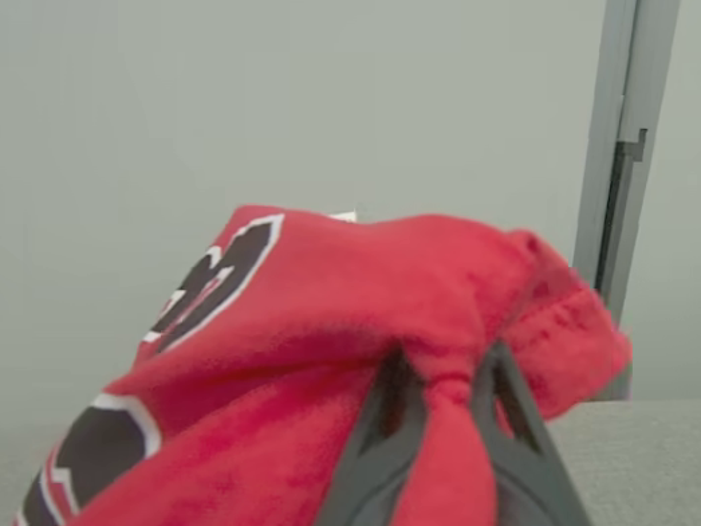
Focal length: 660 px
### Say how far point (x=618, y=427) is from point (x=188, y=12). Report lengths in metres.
That's roughly 0.522 m.

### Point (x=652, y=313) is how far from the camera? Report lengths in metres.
Somewhere near 0.737 m.

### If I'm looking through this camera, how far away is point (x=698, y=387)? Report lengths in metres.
Close to 0.770 m.

